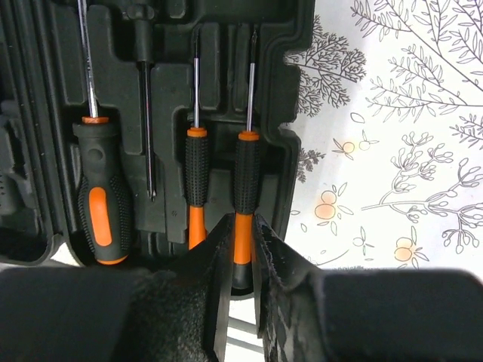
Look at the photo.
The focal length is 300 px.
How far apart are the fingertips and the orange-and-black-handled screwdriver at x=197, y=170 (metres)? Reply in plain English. It measures 0.040 metres.
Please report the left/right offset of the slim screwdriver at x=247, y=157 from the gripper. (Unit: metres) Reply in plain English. For the slim screwdriver at x=247, y=157: 0.002 metres to the right.
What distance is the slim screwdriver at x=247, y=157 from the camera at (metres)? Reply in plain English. About 0.155 metres.
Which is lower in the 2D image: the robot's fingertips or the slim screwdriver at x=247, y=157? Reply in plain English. The robot's fingertips are lower in the 2D image.
